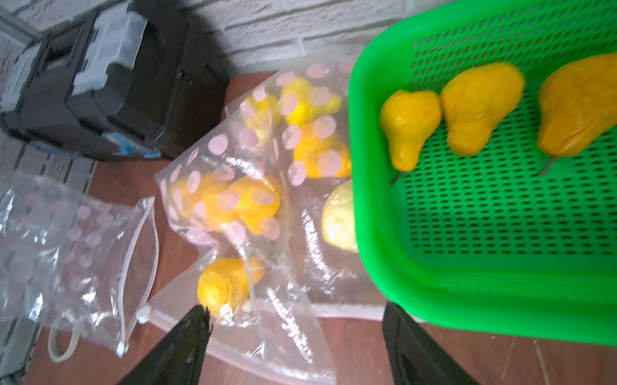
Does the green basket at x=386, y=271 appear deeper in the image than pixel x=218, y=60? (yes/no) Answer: No.
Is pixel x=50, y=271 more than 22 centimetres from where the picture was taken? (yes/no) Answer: Yes.
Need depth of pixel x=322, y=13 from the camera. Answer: About 34 centimetres.
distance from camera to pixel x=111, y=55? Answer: About 27 centimetres.
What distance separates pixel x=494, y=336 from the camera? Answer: About 23 centimetres.
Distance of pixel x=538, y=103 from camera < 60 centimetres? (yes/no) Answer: Yes.
